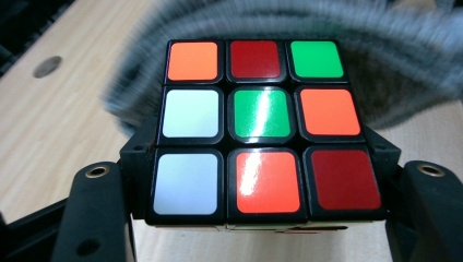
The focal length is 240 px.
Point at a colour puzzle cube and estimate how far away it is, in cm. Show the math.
Pixel: (264, 167)
Edge pixels: (158, 133), (364, 137)
Span in pixels = sqrt((364 - 158)**2 + (137 - 133)**2) = 206 px
Actual span ~ 6.4 cm
Depth = focal length * actual span / span in pixels = 240 * 6.4 / 206 = 7.5 cm
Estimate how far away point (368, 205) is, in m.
0.064
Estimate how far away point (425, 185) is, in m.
0.061
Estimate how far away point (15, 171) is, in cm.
26.4
